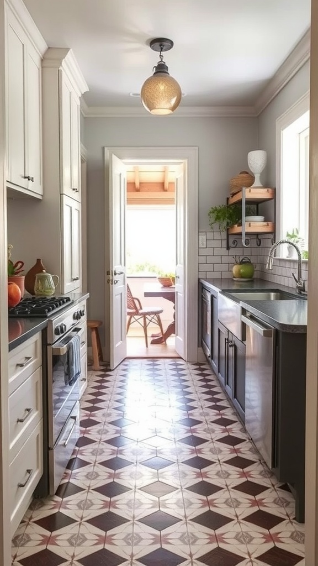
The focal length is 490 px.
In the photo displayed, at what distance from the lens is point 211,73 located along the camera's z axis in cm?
410

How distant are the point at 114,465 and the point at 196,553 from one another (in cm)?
91

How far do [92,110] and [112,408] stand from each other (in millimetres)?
3066

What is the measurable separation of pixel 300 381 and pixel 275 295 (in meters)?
1.65

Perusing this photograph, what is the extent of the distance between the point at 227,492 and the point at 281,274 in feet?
7.22

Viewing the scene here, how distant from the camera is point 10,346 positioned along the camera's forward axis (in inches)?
67.7

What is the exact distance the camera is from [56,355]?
91.6 inches

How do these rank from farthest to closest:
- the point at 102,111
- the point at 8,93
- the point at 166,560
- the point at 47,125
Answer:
1. the point at 102,111
2. the point at 47,125
3. the point at 8,93
4. the point at 166,560

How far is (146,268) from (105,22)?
535 centimetres

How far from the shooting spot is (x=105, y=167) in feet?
16.8

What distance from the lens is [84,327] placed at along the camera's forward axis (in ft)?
11.8

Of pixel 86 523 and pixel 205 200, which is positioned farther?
pixel 205 200

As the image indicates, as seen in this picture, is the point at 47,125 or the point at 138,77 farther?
the point at 138,77

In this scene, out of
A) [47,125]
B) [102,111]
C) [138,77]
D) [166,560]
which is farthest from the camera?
[102,111]

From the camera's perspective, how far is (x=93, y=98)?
475 cm

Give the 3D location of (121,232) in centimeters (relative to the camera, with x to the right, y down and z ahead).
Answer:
(-39, -52, 513)

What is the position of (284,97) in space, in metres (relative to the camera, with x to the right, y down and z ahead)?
(1.06, -1.56, 4.11)

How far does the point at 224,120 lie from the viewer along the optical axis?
5.16m

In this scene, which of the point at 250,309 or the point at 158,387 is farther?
the point at 158,387

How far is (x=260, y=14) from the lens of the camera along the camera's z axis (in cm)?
306

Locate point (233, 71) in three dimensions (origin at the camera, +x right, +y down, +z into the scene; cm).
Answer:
(62, -175, 403)

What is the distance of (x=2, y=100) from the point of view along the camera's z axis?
1234 mm

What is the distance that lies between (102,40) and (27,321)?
7.37 ft
